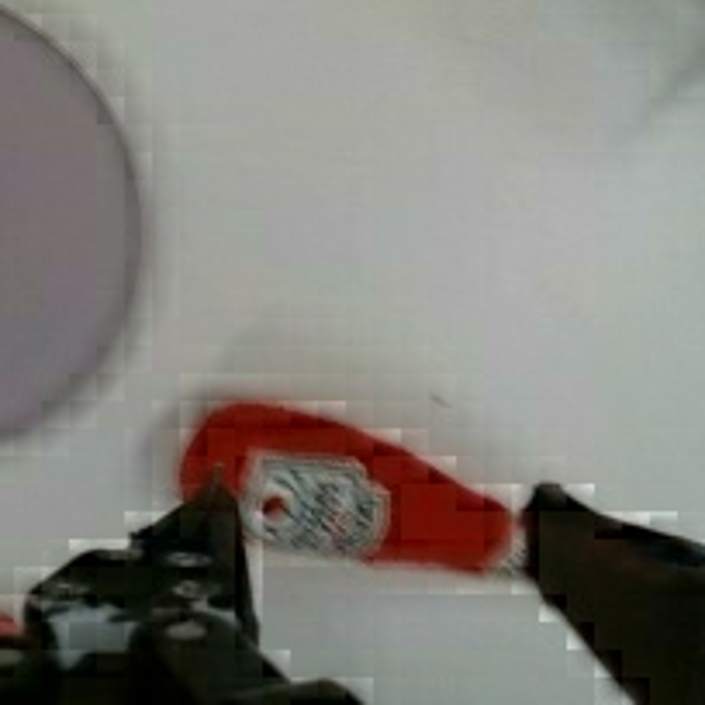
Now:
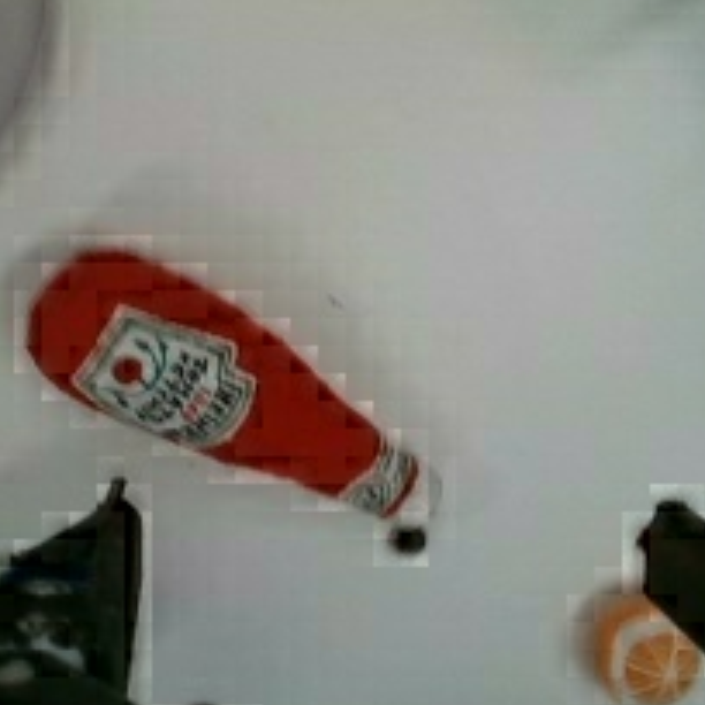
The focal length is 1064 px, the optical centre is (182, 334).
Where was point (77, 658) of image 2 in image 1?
on the gripper
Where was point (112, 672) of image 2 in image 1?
on the gripper
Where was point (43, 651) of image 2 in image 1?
on the gripper
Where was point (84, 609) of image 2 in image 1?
on the gripper
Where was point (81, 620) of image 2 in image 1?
on the gripper
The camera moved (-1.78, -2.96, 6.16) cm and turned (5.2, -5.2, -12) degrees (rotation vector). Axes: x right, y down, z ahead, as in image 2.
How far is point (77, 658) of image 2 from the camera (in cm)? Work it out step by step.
Same point in image 1: it moves with the camera, so can't triangulate
Estimated depth ~ 10.8 cm
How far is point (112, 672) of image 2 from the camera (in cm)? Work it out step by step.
Same point in image 1: it moves with the camera, so can't triangulate
Estimated depth ~ 11.8 cm
